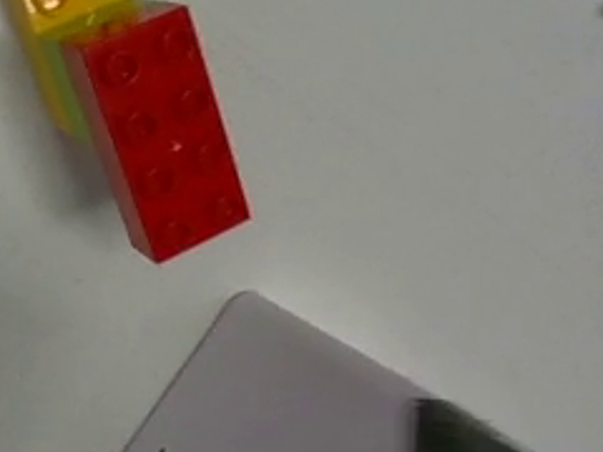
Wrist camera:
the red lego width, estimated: 34 mm.
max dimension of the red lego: 66 mm.
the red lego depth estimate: 252 mm.
